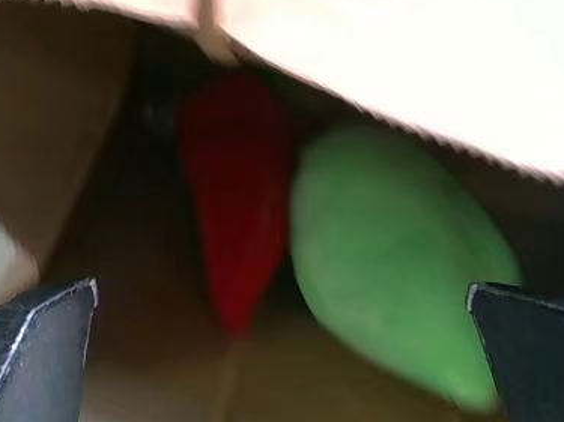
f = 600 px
| nearest pick (pixel (483, 320), pixel (3, 404)) | pixel (3, 404) |
| pixel (549, 370) range from camera (cm) | 8.2 |
| pixel (36, 347) camera depth (cm) | 7.1 |
| pixel (524, 311) camera range (cm) | 9.0 |
| pixel (44, 319) depth (cm) | 7.5 |
| pixel (36, 347) distance from pixel (44, 319) (cm) | 0.6 |
